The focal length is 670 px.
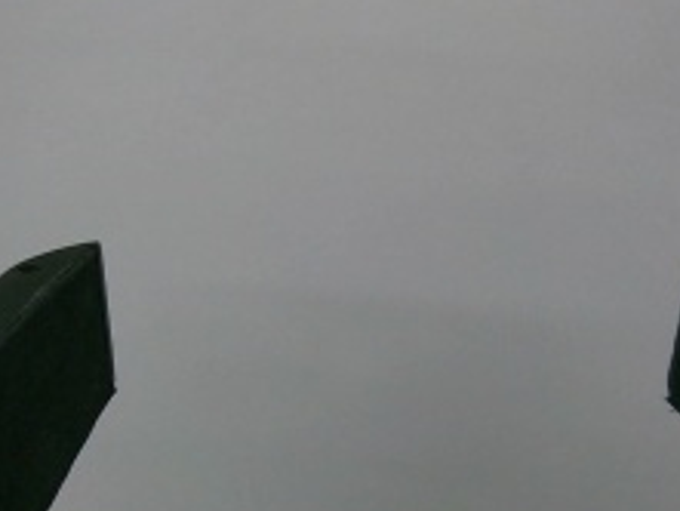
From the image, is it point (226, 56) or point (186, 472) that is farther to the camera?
point (226, 56)

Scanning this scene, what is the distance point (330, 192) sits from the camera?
24.0 cm

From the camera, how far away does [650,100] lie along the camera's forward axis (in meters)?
0.284

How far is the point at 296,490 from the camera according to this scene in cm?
16.1

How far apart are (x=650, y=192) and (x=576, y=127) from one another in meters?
0.043

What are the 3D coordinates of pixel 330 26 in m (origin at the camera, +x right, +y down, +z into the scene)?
(-0.005, -0.116, 0.333)

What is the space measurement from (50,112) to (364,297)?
0.541 feet

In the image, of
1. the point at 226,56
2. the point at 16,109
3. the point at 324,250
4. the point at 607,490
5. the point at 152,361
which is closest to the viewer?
the point at 607,490

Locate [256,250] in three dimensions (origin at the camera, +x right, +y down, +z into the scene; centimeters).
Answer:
(-2.7, -0.2, 21.9)

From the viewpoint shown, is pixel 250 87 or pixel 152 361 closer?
pixel 152 361

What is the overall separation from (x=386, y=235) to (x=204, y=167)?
0.249 ft

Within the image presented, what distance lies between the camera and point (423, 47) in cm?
31.6

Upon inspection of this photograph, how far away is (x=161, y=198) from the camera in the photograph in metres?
0.237

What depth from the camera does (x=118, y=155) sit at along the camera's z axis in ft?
0.836

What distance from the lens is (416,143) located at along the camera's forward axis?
0.262 meters

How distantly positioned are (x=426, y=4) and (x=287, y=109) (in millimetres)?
122

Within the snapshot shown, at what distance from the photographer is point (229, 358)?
18.8 centimetres

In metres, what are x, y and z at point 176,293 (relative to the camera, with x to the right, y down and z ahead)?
(-0.050, 0.012, 0.205)

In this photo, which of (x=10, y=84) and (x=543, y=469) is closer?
(x=543, y=469)

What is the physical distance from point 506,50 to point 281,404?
0.215m

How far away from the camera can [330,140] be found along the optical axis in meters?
0.263

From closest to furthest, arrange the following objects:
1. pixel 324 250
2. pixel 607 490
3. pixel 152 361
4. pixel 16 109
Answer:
pixel 607 490
pixel 152 361
pixel 324 250
pixel 16 109
